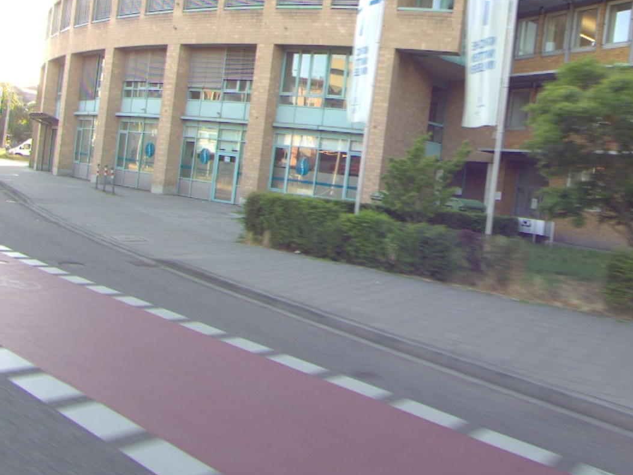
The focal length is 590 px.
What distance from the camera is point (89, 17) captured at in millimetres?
34358

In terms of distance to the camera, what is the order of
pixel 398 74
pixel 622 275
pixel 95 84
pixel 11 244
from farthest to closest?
pixel 95 84 → pixel 398 74 → pixel 11 244 → pixel 622 275

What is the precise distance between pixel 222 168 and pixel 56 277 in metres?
19.5

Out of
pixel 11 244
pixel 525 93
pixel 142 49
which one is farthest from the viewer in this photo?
pixel 142 49

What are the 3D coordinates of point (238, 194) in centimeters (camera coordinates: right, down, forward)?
(-334, -186, 2723)

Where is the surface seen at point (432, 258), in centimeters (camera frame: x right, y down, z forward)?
(200, 36, 1005)

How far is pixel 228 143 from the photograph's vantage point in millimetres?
27864

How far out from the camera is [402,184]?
15.5 metres

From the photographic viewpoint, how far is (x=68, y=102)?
36.6 m

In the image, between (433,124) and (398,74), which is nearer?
(398,74)

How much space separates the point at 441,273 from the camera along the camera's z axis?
10.0m

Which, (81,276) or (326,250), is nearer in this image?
(81,276)

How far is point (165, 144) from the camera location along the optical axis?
28.9 meters

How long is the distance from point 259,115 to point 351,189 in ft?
16.4

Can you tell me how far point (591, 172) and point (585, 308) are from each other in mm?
2437

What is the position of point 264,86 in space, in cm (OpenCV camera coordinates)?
(-216, -615, 2548)

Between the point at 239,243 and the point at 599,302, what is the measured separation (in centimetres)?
808

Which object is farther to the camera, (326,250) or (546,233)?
(546,233)

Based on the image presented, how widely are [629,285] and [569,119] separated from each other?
8.56 ft

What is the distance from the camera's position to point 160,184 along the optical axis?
2909 centimetres

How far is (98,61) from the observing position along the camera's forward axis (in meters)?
34.9

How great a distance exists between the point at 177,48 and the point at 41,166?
680 inches

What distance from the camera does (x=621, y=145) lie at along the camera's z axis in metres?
8.92
